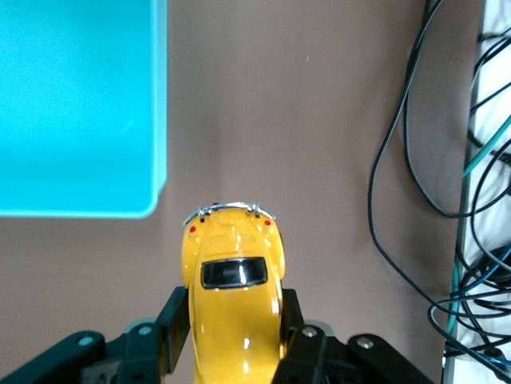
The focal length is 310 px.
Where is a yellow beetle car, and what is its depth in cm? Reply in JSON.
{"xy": [233, 266], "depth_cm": 12.3}
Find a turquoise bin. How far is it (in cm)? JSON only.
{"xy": [84, 62], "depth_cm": 29.7}
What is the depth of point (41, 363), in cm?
9.8
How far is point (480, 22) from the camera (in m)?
0.339
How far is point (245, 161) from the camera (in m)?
0.331
